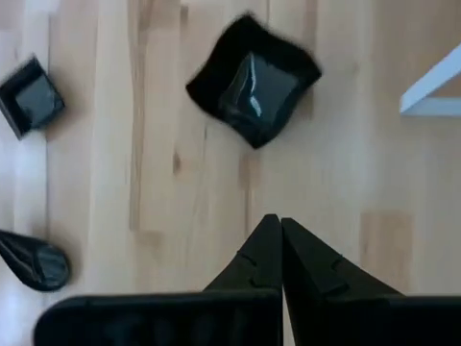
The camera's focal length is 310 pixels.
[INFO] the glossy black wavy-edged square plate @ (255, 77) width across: 83 millimetres.
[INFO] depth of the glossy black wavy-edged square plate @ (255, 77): 287 millimetres.
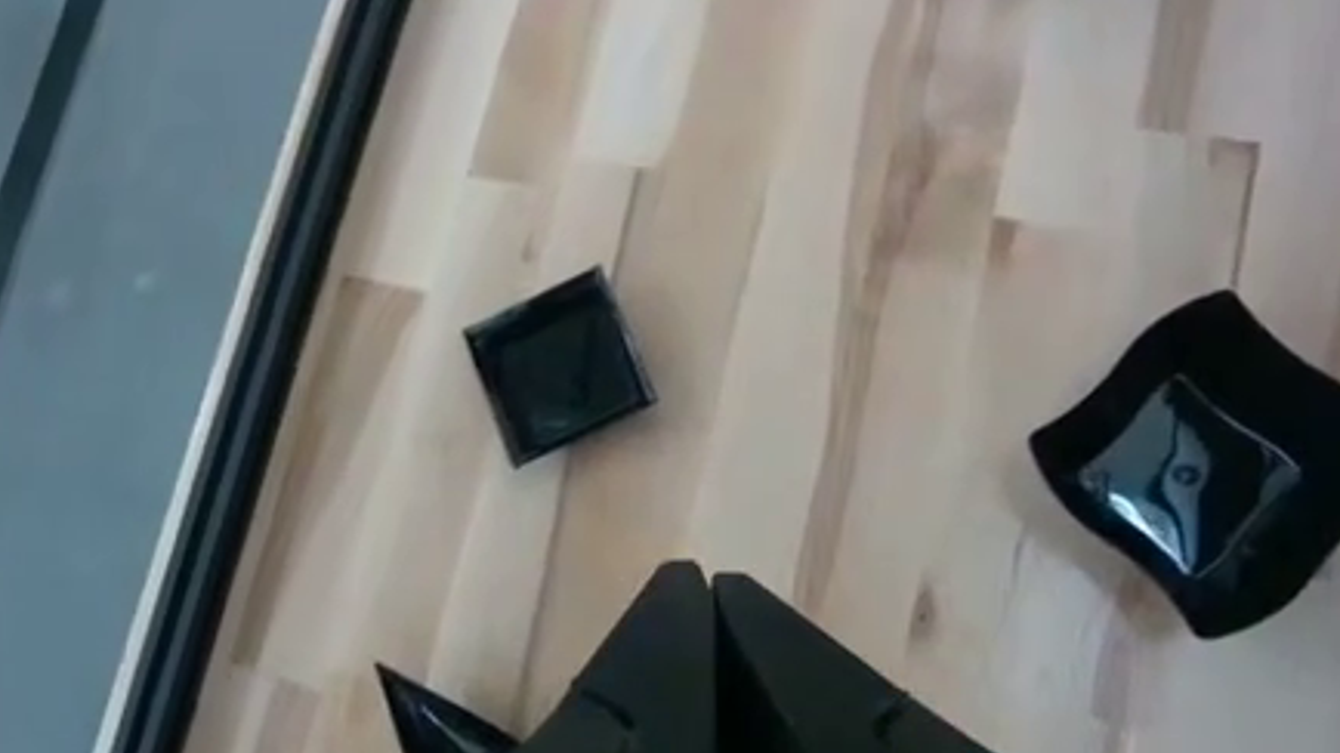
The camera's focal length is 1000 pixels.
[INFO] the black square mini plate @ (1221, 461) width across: 84 millimetres.
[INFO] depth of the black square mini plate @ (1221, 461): 328 millimetres.
